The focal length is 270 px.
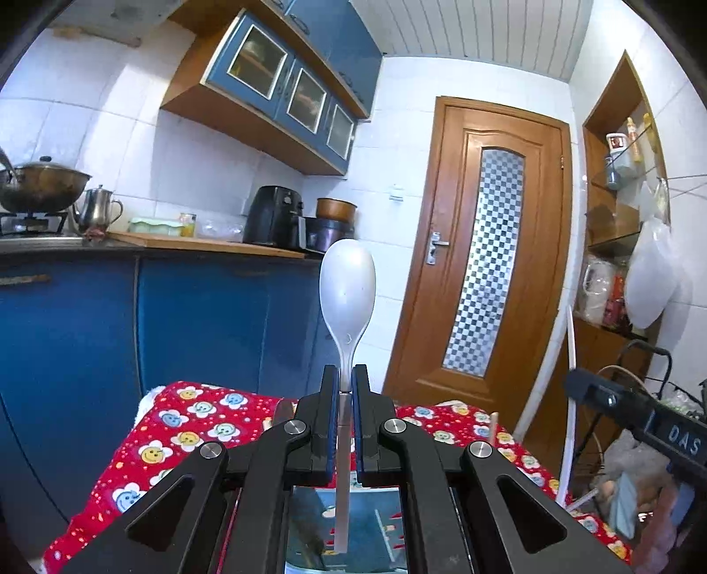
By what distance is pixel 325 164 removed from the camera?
1380 mm

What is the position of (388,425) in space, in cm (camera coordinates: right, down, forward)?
(1.3, 3.8, 7.8)

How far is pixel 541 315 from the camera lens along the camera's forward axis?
47.04 inches

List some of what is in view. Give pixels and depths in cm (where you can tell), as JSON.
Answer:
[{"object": "pale plastic spoon", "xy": [347, 291], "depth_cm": 12.7}, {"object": "wooden stick", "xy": [494, 426]}, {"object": "red smiley-flower tablecloth", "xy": [185, 424], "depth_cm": 28.4}]

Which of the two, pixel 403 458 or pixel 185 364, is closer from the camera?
pixel 403 458

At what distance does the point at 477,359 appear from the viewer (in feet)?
4.487

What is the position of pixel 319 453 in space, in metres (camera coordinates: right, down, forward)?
(-0.008, 0.044, 0.071)

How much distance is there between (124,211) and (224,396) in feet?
2.814

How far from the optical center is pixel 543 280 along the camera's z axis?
1.177 m

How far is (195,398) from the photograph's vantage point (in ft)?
1.135

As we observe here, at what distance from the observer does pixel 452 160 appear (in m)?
1.313

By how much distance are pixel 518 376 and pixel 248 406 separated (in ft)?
4.708

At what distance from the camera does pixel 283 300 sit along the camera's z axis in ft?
3.173

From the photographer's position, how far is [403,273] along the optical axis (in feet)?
4.887

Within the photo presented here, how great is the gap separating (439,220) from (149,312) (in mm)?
1377

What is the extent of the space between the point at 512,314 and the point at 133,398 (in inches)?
63.16

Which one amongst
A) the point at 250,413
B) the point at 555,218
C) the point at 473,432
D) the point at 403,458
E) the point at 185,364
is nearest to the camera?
the point at 403,458
